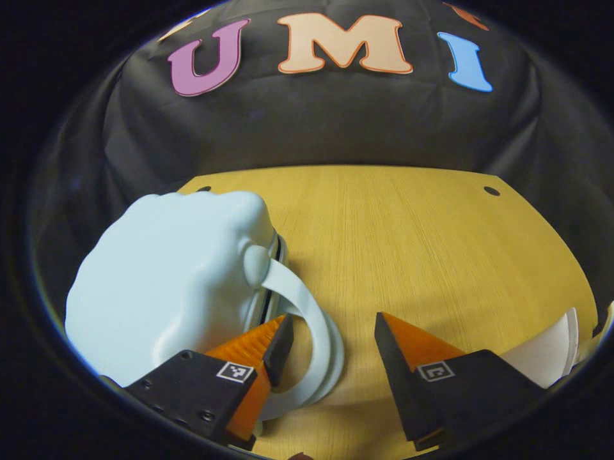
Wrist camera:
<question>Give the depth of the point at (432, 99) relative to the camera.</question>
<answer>The camera is 15.1 in from the point at (432, 99).</answer>
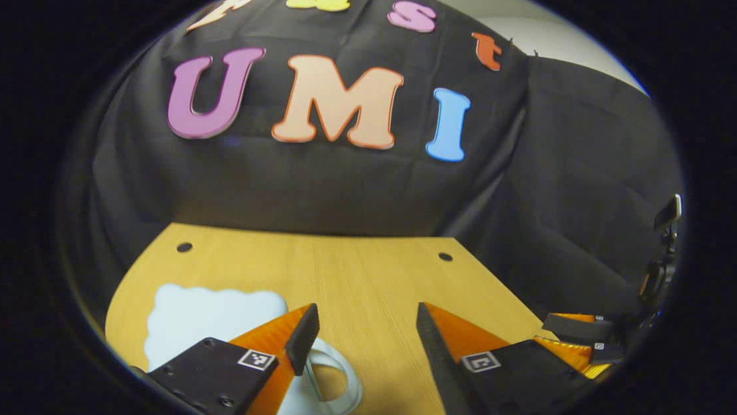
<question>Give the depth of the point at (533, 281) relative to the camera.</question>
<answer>The camera is 25.6 in from the point at (533, 281).</answer>
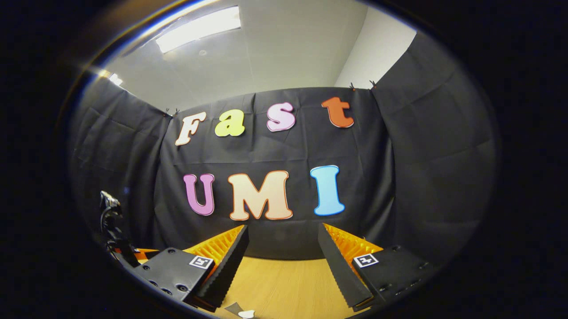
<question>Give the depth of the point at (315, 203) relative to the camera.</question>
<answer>The camera is 30.0 in from the point at (315, 203).</answer>
